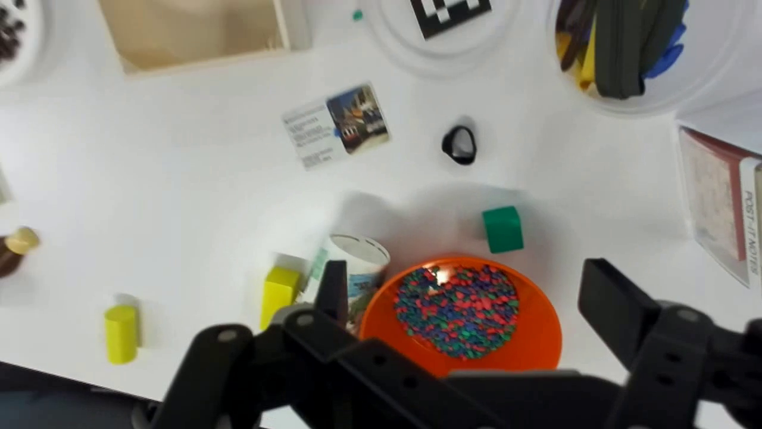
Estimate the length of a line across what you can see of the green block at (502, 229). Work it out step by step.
True size ≈ 3.0 cm
Edge pixels: (486, 233), (520, 226)
Apparent size = sqrt((520 - 486)^2 + (233 - 226)^2) = 35 px
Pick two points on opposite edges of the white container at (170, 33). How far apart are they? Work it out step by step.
True size ≈ 14.3 cm
Edge pixels: (112, 37), (309, 37)
Apparent size = 309 - 112 = 197 px
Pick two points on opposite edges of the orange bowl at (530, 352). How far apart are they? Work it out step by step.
True size ≈ 17.0 cm
Edge pixels: (362, 322), (553, 309)
Apparent size = sqrt((553 - 362)^2 + (322 - 309)^2) = 191 px
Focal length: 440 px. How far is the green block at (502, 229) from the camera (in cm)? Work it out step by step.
Distance from the camera = focal length * true size / apparent size = 440 * 3.0 / 35 = 37.7 cm
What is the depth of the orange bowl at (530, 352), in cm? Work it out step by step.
Distance from the camera = focal length * true size / apparent size = 440 * 17.0 / 191 = 39.2 cm
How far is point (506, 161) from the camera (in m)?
0.385
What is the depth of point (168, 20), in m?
0.364
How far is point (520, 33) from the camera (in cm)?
34.2
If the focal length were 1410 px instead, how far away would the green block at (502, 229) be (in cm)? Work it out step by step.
Distance from the camera = focal length * true size / apparent size = 1410 * 3.0 / 35 = 120.9 cm
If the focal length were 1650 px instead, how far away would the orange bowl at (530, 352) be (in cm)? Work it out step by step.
Distance from the camera = focal length * true size / apparent size = 1650 * 17.0 / 191 = 146.9 cm
